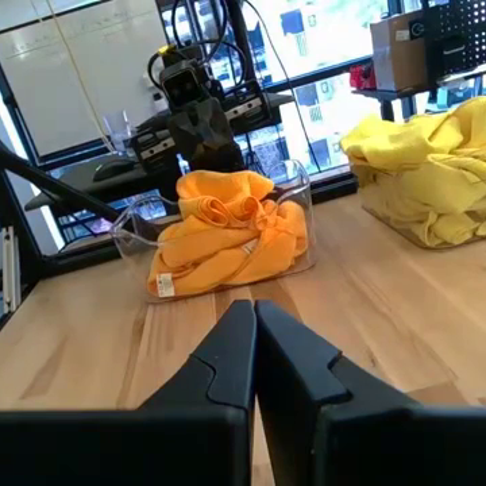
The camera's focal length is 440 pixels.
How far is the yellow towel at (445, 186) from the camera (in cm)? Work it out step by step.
True span ≈ 15.0 cm
Edges: (433, 115), (456, 244)
Span in the image = √((456 - 433)² + (244 - 115)²) = 131 px
Depth = focal length · true span / span in the image = 440 · 15.0 / 131 = 50.4 cm
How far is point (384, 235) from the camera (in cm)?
57.2
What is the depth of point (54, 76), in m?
3.297
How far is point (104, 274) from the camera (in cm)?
72.8
